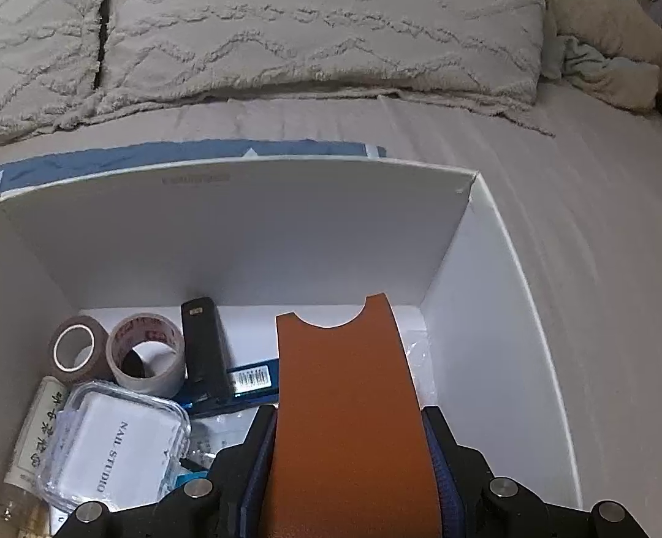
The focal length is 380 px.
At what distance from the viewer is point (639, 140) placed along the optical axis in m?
0.519

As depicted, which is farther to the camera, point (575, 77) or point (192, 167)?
point (575, 77)

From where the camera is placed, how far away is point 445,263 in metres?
0.206

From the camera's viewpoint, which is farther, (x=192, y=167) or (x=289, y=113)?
(x=289, y=113)

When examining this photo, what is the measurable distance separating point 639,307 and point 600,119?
0.459 metres

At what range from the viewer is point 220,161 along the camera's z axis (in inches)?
6.19

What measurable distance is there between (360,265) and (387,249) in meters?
0.019

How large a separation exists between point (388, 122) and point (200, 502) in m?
0.436

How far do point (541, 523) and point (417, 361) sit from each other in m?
0.171

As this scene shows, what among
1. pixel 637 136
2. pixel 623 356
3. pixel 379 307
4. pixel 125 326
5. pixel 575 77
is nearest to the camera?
pixel 379 307

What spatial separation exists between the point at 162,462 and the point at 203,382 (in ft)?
0.168

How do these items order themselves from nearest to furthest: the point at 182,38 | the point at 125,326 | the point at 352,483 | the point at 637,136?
the point at 352,483 → the point at 125,326 → the point at 182,38 → the point at 637,136

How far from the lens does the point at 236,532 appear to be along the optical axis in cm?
6.2

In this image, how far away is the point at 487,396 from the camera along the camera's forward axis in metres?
0.148

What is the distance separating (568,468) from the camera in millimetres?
86

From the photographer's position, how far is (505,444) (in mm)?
128

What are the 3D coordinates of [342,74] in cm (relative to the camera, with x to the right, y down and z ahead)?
(1.2, -25.1, 44.0)

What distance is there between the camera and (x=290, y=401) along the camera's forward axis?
10.7cm

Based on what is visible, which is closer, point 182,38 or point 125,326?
point 125,326

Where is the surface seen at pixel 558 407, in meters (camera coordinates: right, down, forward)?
(0.072, 0.042, 0.097)

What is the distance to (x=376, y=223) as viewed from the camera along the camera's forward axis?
18.9cm

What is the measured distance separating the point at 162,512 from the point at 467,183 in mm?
171

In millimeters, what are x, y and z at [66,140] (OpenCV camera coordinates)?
(-353, -186, 397)
